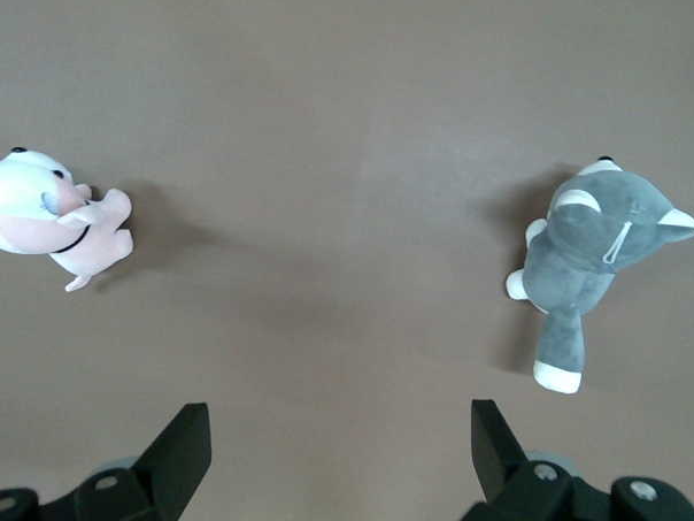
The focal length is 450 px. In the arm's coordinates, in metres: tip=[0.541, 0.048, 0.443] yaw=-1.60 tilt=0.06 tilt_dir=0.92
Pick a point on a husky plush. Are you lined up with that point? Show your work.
Husky plush: pixel (609, 219)
Going straight down, the gripper lands at: (376, 264)
Gap right in the picture ≈ 0.238 m
Gap up in the picture ≈ 0.062 m
Picture right, in the arm's axes = (cos(yaw), sin(yaw)) = (cos(-1.60), sin(-1.60)) = (-0.029, -1.000)
Picture up, in the arm's axes = (-sin(yaw), cos(yaw)) = (1.000, -0.029)
Move = gap right · picture right + gap up · picture up = 0.238 · (-0.029, -1.000) + 0.062 · (1.000, -0.029) = (0.055, -0.240) m
Target = tip + move = (0.541, 0.048) + (0.055, -0.240) = (0.596, -0.192) m
Distance to move = √(0.055² + (-0.240)²) = 0.246 m
Lined up (within 0.02 m)? 0.246 ≥ 0.02, so no
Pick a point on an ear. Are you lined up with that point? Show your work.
Ear: pixel (678, 227)
Going straight down, the gripper lands at: (376, 264)
Gap right in the picture ≈ 0.305 m
Gap up in the picture ≈ 0.053 m
Picture right, in the arm's axes = (cos(yaw), sin(yaw)) = (cos(-1.60), sin(-1.60)) = (-0.029, -1.000)
Picture up, in the arm's axes = (-sin(yaw), cos(yaw)) = (1.000, -0.029)
Move = gap right · picture right + gap up · picture up = 0.305 · (-0.029, -1.000) + 0.053 · (1.000, -0.029) = (0.044, -0.307) m
Target = tip + move = (0.541, 0.048) + (0.044, -0.307) = (0.585, -0.259) m
Distance to move = √(0.044² + (-0.307)²) = 0.310 m
Lined up (within 0.02 m)? 0.310 ≥ 0.02, so no
